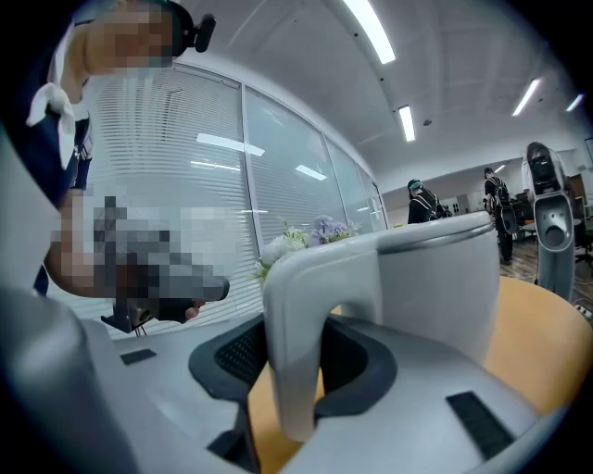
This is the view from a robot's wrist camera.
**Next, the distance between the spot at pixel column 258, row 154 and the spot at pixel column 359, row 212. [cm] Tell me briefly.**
Approximately 153.0 cm.

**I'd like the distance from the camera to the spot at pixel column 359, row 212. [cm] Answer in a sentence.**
That's 180.6 cm.

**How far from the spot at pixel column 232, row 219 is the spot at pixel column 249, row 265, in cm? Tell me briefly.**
About 22.3 cm apart.

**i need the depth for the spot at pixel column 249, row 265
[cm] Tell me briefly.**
Estimated at 62.3 cm.

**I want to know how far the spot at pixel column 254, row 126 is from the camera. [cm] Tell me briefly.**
74.6 cm, roughly.

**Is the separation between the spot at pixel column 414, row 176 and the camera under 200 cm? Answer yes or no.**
no

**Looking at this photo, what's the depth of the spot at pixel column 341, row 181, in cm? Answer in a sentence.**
The depth is 152.0 cm.

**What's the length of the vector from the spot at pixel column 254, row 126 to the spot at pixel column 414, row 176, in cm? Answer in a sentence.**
I'd say 423.1 cm.

